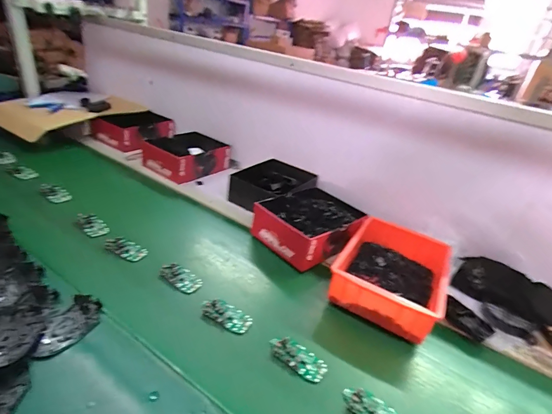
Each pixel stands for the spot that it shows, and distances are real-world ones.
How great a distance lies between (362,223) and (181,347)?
48.8cm

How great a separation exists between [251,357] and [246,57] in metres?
0.938

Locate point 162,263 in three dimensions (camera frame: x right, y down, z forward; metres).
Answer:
(-0.246, 0.123, 0.710)

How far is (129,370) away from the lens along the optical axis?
0.498m

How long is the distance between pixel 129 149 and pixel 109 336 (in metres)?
0.837

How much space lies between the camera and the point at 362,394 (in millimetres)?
508

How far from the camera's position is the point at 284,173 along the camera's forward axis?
1028 mm

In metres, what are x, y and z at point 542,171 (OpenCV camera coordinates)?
(0.586, -0.079, 0.720)

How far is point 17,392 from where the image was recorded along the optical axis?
17.42 inches

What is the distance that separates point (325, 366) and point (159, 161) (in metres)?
0.792

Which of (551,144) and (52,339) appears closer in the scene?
(52,339)

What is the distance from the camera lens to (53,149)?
1.157m

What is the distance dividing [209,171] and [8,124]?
718mm

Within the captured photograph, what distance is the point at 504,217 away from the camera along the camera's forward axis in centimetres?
78.1

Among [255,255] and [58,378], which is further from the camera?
[255,255]

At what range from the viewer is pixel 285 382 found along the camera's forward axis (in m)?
0.526

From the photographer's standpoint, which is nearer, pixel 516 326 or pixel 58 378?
pixel 58 378

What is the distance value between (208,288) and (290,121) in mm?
1020

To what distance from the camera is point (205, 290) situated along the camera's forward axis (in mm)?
669

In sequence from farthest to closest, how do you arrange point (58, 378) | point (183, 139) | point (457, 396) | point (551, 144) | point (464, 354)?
point (183, 139) > point (551, 144) > point (464, 354) > point (457, 396) > point (58, 378)

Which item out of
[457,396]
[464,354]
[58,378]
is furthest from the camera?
[464,354]

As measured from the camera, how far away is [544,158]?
715 millimetres

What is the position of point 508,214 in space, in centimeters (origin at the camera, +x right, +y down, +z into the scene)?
(55.2, 1.7, 77.6)
